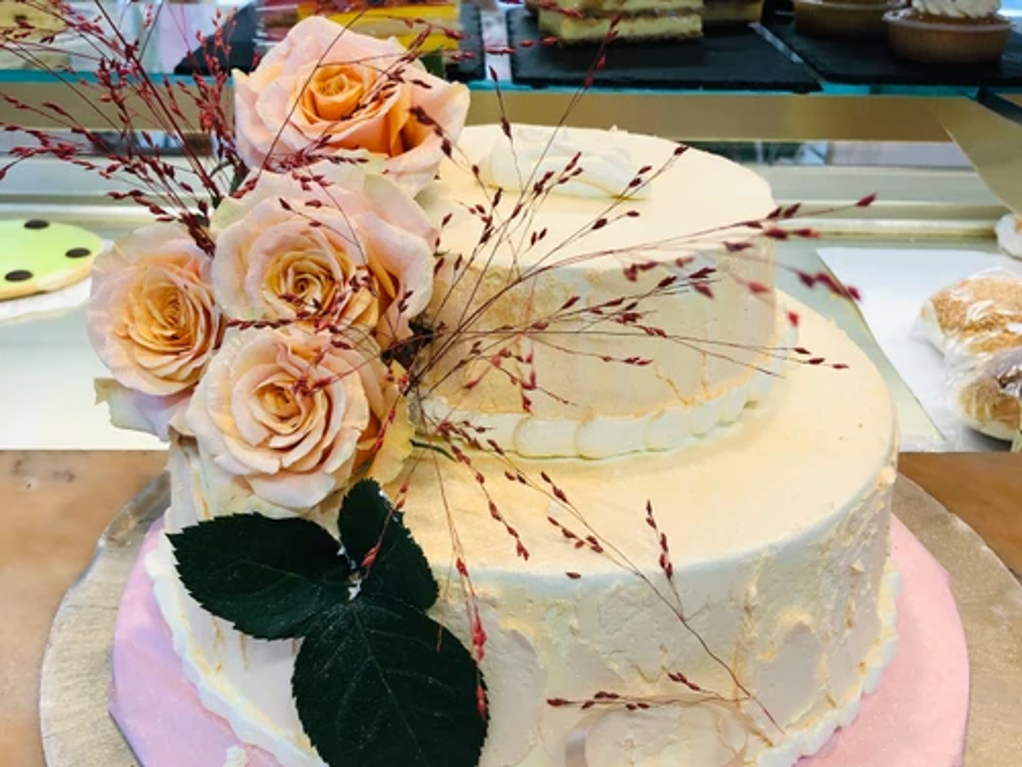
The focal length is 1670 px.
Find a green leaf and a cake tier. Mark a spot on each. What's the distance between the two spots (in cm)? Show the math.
Green leaf: pixel (262, 571), depth ≈ 53.0 cm
Cake tier: pixel (595, 279), depth ≈ 54.1 cm
Offset across the image ≈ 14.1 cm
Depth offset = 54.1 - 53.0 = 1.1 cm
Distance = sqrt(offset across the image^2 + depth offset^2) = sqrt(14.1^2 + 1.1^2) = 14.1 cm
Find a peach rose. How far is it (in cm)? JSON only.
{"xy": [346, 103], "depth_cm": 55.0}
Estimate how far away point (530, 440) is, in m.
0.559
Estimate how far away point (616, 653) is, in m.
0.532
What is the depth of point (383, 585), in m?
0.522
